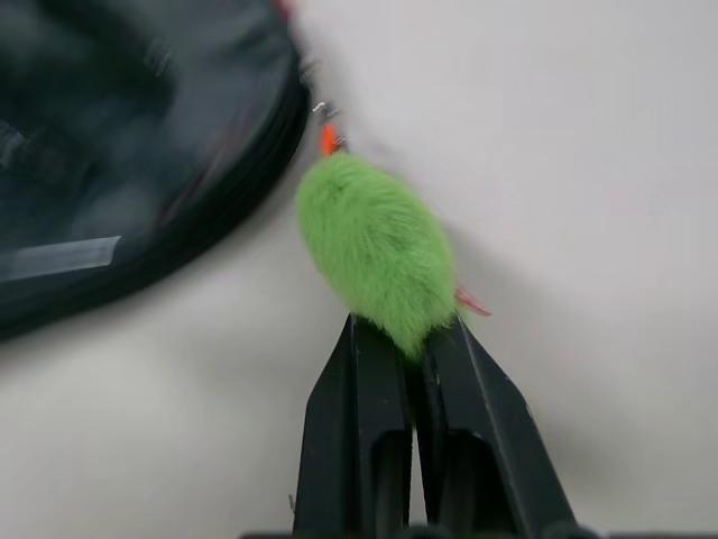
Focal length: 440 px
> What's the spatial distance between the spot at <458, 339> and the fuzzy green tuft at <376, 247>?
2.2 cm
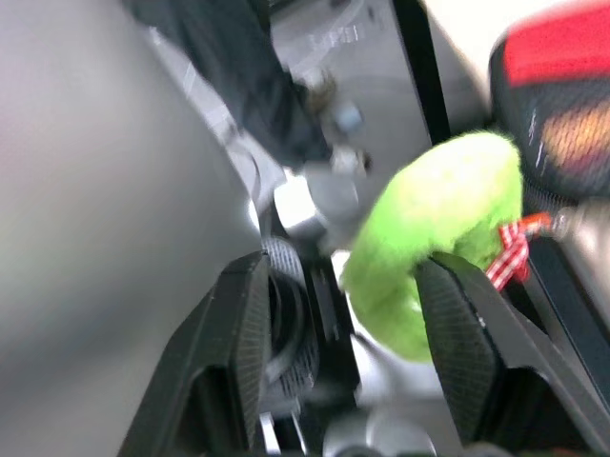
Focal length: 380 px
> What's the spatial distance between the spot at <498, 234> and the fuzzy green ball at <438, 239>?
3.0 cm
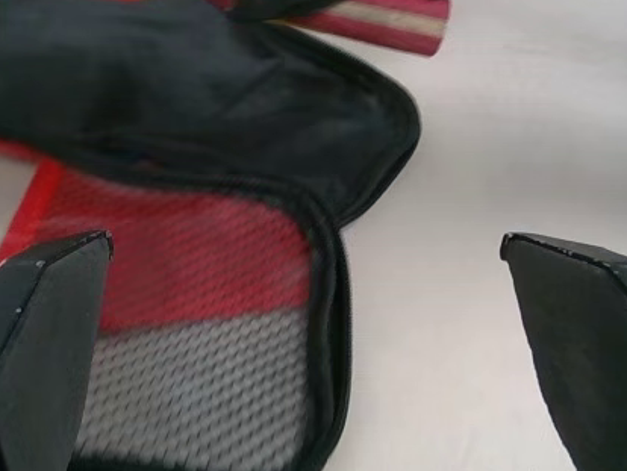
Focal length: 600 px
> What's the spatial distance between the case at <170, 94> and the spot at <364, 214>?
11.5 cm
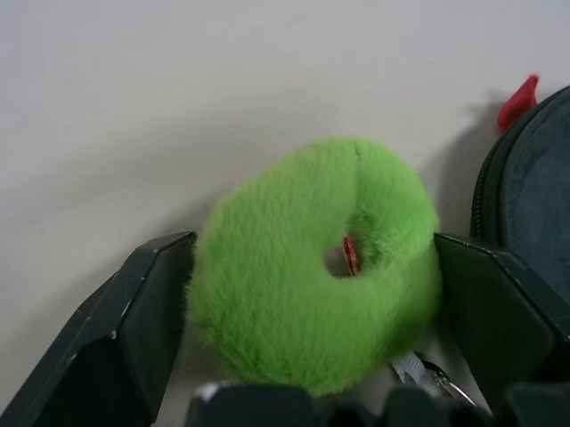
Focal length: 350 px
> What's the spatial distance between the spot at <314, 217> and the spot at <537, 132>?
8.5 cm
